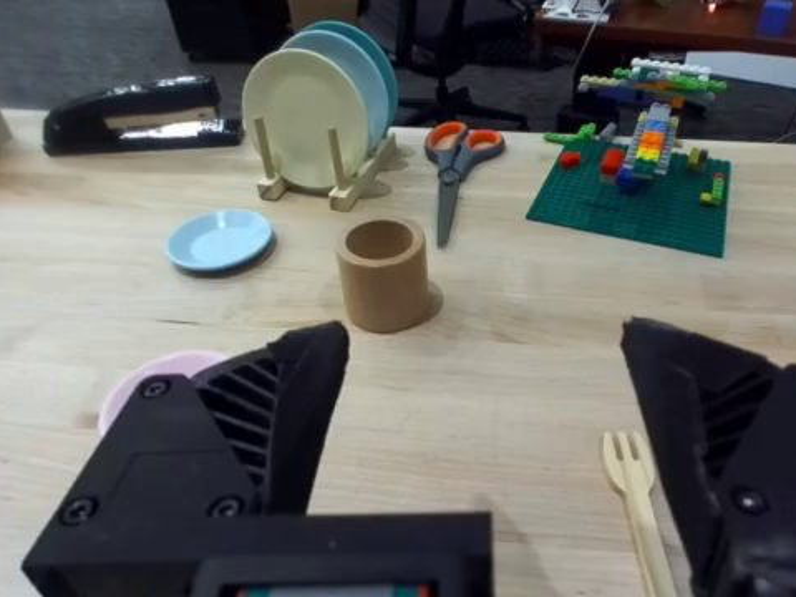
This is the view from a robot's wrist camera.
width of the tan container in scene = 2.2 in
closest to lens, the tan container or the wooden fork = The wooden fork
